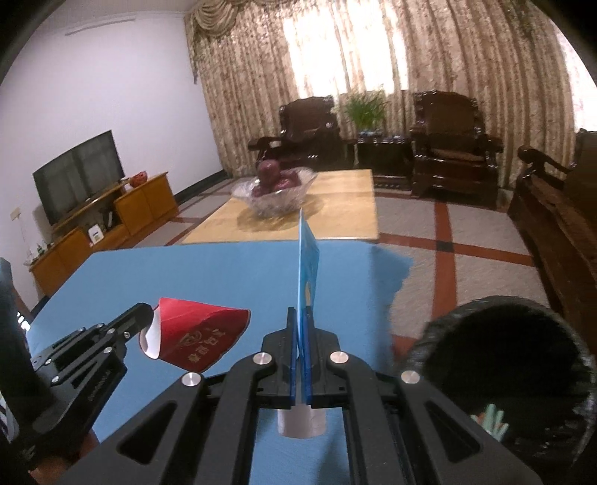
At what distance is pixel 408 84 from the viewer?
1753 mm

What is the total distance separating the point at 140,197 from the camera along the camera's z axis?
2152 millimetres

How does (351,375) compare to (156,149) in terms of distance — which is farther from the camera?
(156,149)

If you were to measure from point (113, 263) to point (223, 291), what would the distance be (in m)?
0.59

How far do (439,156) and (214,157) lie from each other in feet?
11.24

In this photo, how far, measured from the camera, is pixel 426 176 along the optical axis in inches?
63.09

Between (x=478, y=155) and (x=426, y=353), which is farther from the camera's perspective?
(x=478, y=155)

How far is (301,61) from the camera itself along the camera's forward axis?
2.08 m

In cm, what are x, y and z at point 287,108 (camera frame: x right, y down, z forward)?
(-14.0, -180.8, 243.7)

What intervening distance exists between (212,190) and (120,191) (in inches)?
57.09

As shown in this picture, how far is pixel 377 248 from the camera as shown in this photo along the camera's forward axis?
0.45 meters

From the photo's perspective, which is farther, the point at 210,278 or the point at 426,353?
the point at 210,278

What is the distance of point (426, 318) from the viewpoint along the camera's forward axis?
2.665 ft

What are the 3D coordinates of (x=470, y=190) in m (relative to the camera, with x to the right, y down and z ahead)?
(1.411, -0.520, 1.438)

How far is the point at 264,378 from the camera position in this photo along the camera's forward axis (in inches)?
2.86

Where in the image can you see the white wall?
(112, 75)

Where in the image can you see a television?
(78, 170)

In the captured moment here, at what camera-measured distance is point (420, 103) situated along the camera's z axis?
5.734ft

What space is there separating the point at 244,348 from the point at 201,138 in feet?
12.72
